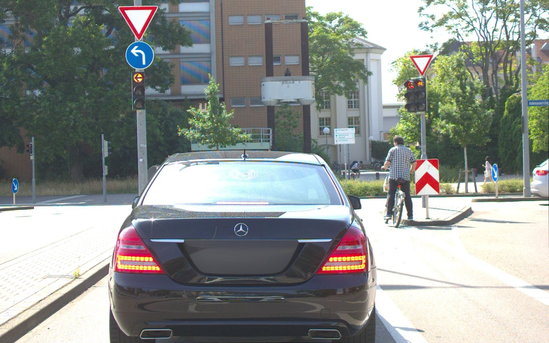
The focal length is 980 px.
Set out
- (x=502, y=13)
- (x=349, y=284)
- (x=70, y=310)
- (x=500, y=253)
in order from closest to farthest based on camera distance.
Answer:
(x=349, y=284) < (x=70, y=310) < (x=500, y=253) < (x=502, y=13)

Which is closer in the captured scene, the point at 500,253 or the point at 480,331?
the point at 480,331

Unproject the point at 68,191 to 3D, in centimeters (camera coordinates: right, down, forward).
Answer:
(-1214, 137, 5822)

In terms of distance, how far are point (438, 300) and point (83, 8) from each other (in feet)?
217

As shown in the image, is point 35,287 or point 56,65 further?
point 56,65

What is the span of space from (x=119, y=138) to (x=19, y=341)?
5354 cm

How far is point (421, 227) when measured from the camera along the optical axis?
1987 centimetres

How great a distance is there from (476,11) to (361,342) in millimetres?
76249

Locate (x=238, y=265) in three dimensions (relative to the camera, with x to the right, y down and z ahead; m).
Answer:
(-0.20, 0.58, 5.83)

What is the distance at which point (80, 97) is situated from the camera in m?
59.6

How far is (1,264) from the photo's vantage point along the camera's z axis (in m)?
13.5

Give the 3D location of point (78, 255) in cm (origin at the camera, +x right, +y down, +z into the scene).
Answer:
(-268, 120, 1352)

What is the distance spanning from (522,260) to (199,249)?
354 inches

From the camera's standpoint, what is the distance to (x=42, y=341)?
309 inches

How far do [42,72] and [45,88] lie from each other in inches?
446

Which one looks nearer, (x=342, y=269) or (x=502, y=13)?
(x=342, y=269)

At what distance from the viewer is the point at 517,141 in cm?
6872

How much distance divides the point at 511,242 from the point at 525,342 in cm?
905

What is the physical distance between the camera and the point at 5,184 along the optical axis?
65108 millimetres

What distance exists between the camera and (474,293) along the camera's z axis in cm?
1077

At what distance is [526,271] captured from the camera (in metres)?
12.8

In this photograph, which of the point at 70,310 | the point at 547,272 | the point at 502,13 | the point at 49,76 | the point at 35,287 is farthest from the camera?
the point at 502,13

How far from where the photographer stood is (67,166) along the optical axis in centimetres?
7058
